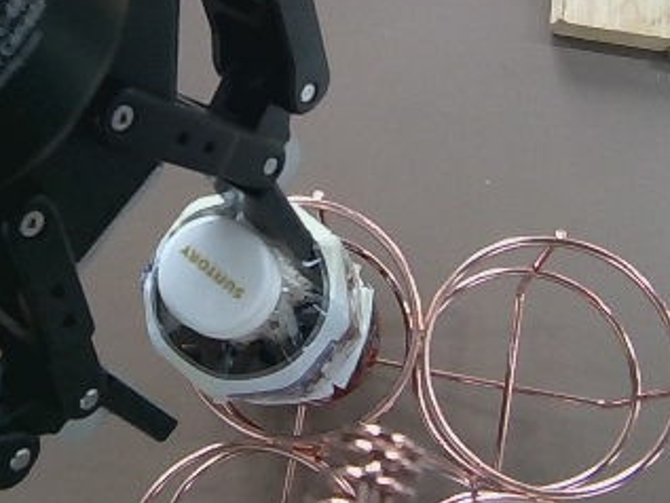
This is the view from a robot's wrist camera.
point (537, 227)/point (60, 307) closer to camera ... point (60, 307)
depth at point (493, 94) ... 497 millimetres
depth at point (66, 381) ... 189 millimetres
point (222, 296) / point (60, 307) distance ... 110 millimetres
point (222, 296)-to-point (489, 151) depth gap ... 206 millimetres
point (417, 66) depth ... 494 millimetres
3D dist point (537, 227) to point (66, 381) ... 337 millimetres
